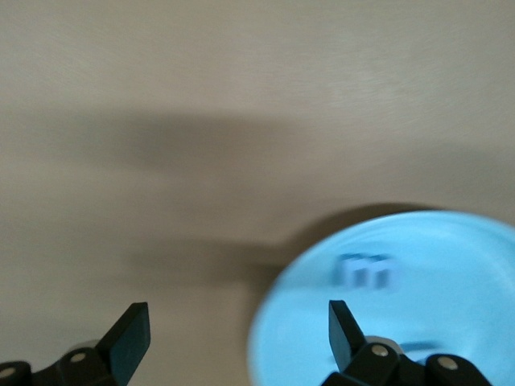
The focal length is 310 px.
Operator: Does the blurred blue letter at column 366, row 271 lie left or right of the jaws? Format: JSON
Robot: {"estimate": "right"}
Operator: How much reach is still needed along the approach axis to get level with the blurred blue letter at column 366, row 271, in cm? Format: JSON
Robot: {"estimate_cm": 3.7}
